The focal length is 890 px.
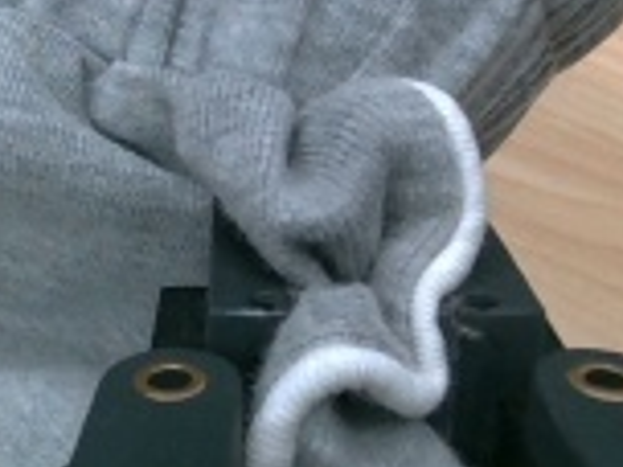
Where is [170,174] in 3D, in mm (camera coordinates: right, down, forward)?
(-15, -6, 95)

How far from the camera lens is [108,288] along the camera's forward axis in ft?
0.339

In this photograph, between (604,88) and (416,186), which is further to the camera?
(604,88)

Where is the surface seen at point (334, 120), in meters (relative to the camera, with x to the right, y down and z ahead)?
(0.002, -0.012, 0.092)

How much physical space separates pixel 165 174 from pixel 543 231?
7.06 inches

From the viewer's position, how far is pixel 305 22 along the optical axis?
0.094 meters

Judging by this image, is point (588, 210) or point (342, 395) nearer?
point (342, 395)

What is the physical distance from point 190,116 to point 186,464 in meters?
0.042

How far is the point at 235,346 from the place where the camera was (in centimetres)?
8.2

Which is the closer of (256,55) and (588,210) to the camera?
(256,55)

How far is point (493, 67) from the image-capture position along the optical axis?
98mm

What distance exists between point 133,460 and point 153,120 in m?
0.043

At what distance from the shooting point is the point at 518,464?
7.9 centimetres

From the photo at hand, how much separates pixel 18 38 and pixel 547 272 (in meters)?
0.185

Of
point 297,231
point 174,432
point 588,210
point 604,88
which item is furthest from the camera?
point 604,88

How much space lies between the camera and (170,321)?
0.090 meters

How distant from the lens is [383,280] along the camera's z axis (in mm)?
90

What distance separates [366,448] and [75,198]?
4.0cm

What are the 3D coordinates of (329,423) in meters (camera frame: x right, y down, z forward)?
(0.001, 0.017, 0.080)

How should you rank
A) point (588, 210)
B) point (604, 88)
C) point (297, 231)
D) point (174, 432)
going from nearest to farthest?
1. point (174, 432)
2. point (297, 231)
3. point (588, 210)
4. point (604, 88)

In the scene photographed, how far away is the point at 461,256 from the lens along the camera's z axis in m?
0.089

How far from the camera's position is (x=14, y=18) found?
93 millimetres
